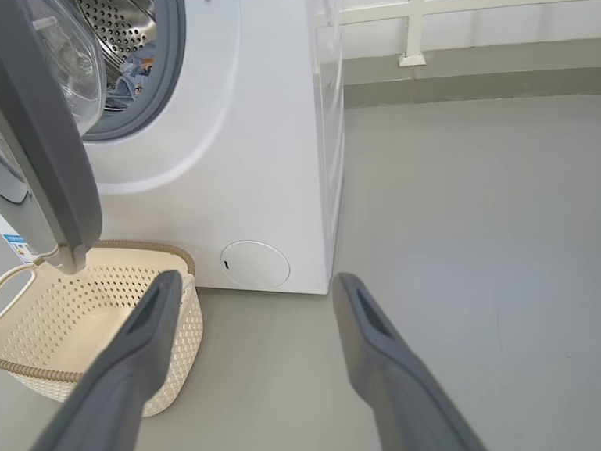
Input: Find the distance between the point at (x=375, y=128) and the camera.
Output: It's about 973 mm away.
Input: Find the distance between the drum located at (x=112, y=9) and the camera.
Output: It's about 597 mm away.
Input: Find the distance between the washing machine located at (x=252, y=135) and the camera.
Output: It's about 399 mm away.
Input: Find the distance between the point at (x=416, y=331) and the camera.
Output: It's about 510 mm away.
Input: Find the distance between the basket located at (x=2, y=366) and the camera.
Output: It's about 373 mm away.
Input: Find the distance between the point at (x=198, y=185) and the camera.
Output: It's about 451 mm away.
